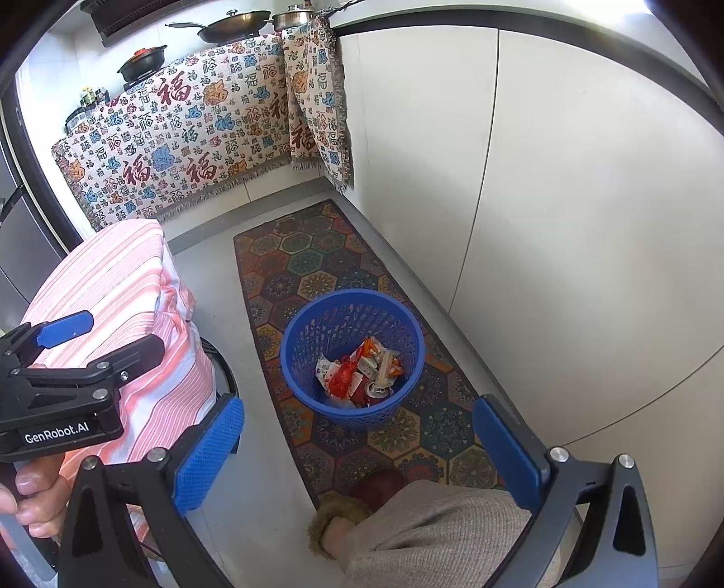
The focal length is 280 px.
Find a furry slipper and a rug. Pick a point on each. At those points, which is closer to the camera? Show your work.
Furry slipper: pixel (345, 507), depth ≈ 41.3 cm
Rug: pixel (307, 253), depth ≈ 94.2 cm
Comparison: 41.3 < 94.2
Closer to the camera: furry slipper
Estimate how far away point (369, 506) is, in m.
0.427
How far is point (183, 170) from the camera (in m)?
0.767
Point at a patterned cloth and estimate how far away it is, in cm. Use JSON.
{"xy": [315, 78], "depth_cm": 58.7}
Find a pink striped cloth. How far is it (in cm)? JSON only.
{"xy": [121, 276], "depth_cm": 31.0}
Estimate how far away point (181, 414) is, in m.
0.364
